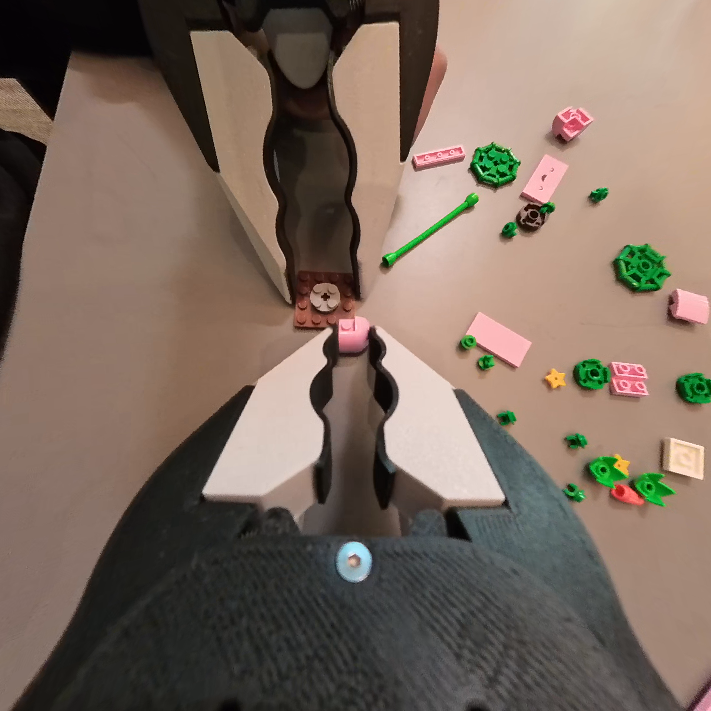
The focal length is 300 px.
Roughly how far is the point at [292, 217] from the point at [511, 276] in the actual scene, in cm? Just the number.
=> 13.2
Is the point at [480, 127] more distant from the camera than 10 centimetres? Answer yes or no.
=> Yes
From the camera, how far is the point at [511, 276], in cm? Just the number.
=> 17.1
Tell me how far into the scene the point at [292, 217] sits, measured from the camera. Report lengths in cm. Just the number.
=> 17.6
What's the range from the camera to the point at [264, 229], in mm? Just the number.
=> 133
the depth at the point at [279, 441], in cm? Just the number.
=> 7.6
